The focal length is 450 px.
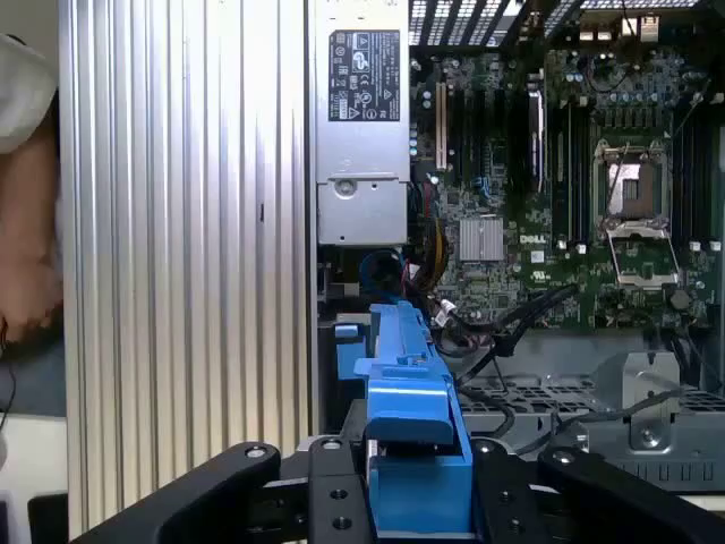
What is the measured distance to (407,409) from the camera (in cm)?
10.5

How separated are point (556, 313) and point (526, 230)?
0.091 metres

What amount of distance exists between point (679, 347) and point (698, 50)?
0.302m

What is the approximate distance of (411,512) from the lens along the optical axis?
101mm

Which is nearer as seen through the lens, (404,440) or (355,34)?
(404,440)

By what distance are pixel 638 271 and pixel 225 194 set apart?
43.9 centimetres

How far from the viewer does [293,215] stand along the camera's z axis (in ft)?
1.578

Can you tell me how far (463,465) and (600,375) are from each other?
0.375 meters

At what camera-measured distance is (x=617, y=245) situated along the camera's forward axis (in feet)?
1.496

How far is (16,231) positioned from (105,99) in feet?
0.982

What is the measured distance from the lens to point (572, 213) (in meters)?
0.444

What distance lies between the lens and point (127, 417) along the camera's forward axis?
19.03 inches

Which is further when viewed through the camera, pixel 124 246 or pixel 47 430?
pixel 47 430

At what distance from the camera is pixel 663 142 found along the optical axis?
45.0cm

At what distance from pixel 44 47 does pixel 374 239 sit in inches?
20.39

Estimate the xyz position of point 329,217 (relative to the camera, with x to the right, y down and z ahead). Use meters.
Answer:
(-0.024, -0.042, 0.314)

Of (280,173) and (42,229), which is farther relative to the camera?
(42,229)

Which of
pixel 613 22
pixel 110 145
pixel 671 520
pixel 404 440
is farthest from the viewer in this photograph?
pixel 110 145

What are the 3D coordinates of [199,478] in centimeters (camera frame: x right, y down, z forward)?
(-3.5, 4.3, 9.5)

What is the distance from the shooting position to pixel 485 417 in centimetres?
38.4

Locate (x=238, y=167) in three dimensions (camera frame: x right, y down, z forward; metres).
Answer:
(-0.134, -0.118, 0.479)

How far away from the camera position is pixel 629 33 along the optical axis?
42.3cm

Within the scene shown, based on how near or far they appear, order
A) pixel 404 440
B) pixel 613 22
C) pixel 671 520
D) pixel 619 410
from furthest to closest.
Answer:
pixel 613 22 → pixel 619 410 → pixel 404 440 → pixel 671 520
